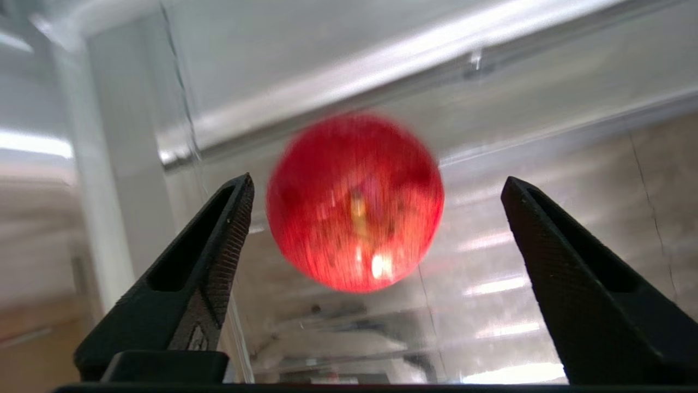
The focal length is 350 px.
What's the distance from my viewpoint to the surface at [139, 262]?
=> approximately 203 millimetres
